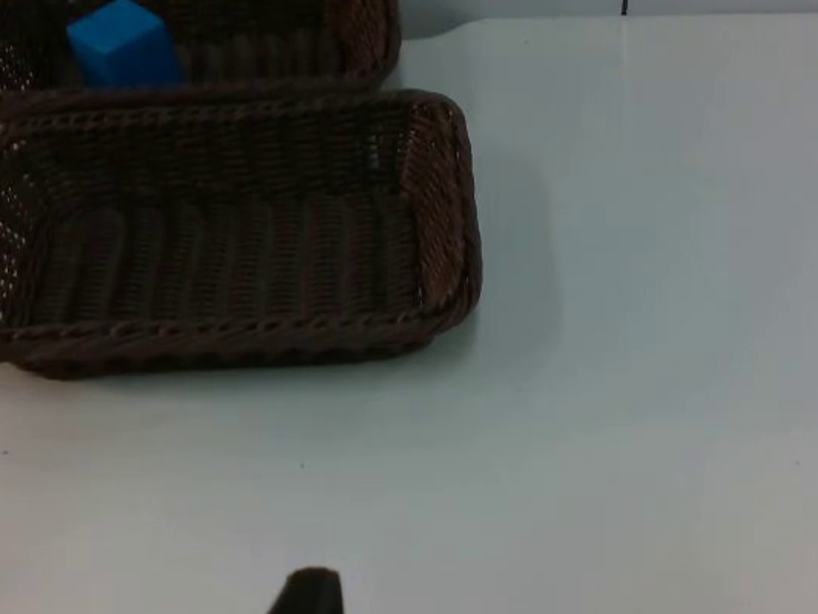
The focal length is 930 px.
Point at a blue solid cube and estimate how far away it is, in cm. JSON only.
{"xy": [120, 43], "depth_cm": 61.3}
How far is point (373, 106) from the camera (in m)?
0.557
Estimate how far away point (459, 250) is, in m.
0.473
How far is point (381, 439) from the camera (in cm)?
47.6
